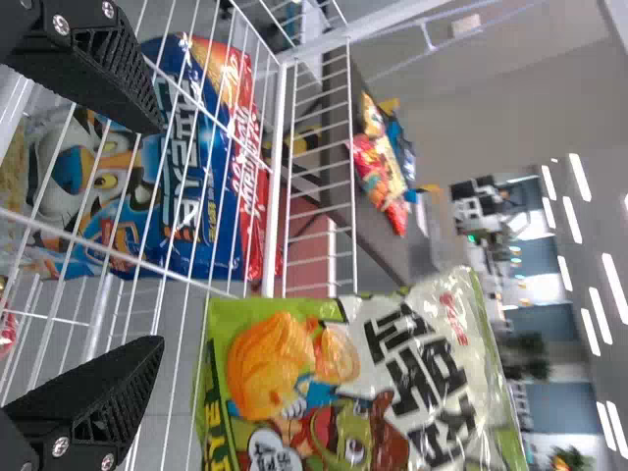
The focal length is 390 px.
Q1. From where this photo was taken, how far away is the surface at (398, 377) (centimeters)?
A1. 26.5

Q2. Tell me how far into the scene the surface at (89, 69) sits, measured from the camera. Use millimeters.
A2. 107

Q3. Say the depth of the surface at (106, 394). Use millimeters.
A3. 117

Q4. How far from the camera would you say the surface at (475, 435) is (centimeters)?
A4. 25.2

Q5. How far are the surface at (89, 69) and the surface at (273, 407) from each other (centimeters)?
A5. 23.2

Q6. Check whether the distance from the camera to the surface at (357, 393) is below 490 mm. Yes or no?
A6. yes

